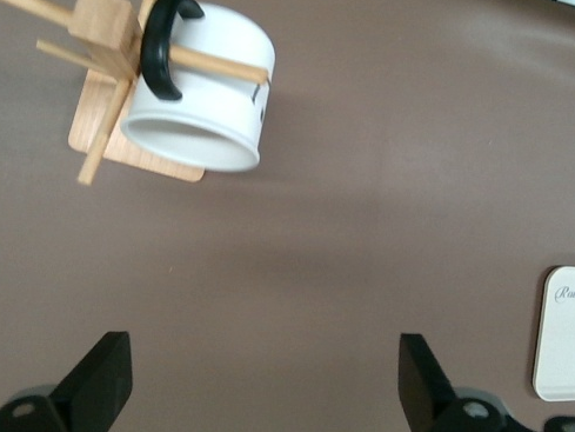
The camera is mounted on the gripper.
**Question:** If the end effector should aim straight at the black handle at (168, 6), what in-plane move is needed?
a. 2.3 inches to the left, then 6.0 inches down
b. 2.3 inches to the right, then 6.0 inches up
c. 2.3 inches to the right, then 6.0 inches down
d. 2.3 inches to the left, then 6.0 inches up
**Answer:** d

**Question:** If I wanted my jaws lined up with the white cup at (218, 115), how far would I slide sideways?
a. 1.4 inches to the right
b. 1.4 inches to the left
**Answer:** b

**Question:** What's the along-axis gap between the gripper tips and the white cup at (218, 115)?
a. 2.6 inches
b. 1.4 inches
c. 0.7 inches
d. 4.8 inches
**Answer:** d

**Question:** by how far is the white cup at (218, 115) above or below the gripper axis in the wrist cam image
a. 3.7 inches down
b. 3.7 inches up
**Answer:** b

